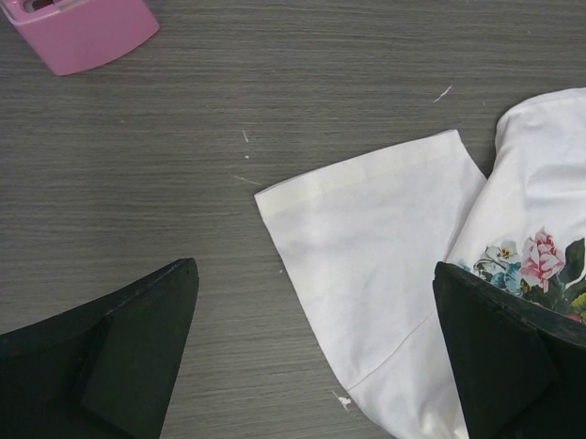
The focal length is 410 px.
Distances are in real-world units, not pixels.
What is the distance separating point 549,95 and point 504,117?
0.06 meters

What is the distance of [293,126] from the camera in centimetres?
35.6

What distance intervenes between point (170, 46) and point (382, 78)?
0.610 ft

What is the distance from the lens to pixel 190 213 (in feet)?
1.13

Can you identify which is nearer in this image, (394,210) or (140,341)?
(140,341)

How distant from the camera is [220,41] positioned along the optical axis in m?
0.35

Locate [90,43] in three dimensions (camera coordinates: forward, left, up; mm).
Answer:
(318, 153, 133)

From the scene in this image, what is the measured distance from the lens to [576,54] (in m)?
0.38

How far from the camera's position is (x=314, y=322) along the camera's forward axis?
1.146ft

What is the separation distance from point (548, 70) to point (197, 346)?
16.45 inches

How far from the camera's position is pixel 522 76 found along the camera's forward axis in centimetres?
37.8

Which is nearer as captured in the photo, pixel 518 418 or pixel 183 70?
pixel 518 418

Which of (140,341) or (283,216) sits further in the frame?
(283,216)

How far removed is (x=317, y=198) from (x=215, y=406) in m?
0.19

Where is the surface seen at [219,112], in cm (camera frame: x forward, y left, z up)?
(35.1, 6.2, 9.1)

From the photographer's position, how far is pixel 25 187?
33.6cm

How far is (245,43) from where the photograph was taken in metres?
0.35

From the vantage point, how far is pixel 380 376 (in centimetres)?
34.9

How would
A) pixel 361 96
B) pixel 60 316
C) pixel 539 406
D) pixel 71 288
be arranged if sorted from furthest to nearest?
pixel 361 96
pixel 71 288
pixel 60 316
pixel 539 406

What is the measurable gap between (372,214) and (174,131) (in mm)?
184

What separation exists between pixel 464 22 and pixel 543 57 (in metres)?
0.09

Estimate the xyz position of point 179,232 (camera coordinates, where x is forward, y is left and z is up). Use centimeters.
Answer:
(34.5, 9.4, -1.1)

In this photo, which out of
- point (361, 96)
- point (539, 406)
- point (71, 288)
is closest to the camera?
point (539, 406)
